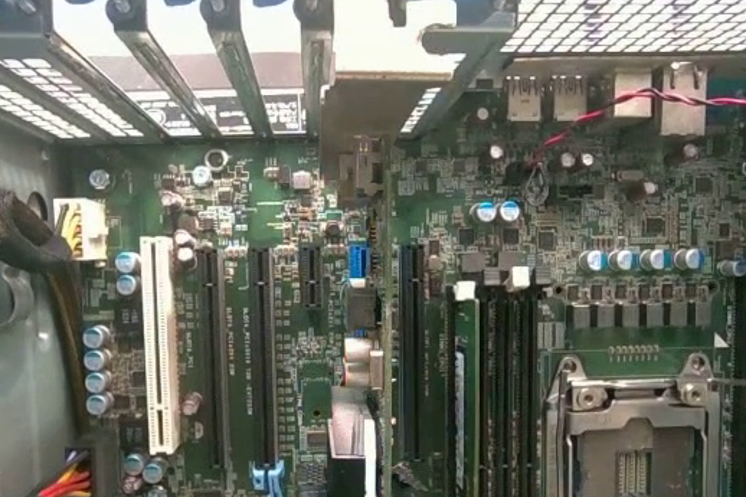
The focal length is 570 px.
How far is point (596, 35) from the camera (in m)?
0.179
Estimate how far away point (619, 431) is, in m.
0.239
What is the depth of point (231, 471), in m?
0.238
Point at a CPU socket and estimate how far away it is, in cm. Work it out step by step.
Pixel: (632, 444)
Opposite edges: (545, 468), (719, 468)
Span in the image = 719 - 545 = 174 px
Actual span: about 7.8 cm
Depth = focal length * actual span / span in the image = 570 * 7.8 / 174 = 25.6 cm
